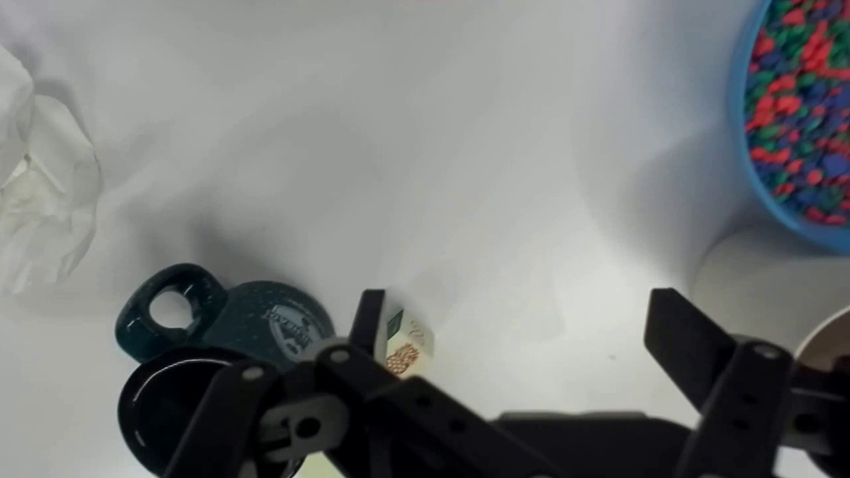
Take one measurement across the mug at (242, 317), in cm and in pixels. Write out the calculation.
Actual size: about 12.4 cm
Opposite edges: (122, 310), (331, 323)
Size in pixels = sqrt((331 - 122)^2 + (323 - 310)^2) = 209 px
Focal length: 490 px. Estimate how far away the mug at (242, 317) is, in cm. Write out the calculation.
Depth = focal length * actual size / size in pixels = 490 * 12.4 / 209 = 29.1 cm
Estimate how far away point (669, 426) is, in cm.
9.4
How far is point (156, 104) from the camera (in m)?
0.295
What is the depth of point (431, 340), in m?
0.339
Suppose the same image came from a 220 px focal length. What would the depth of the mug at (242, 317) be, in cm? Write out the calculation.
Depth = focal length * actual size / size in pixels = 220 * 12.4 / 209 = 13.1 cm
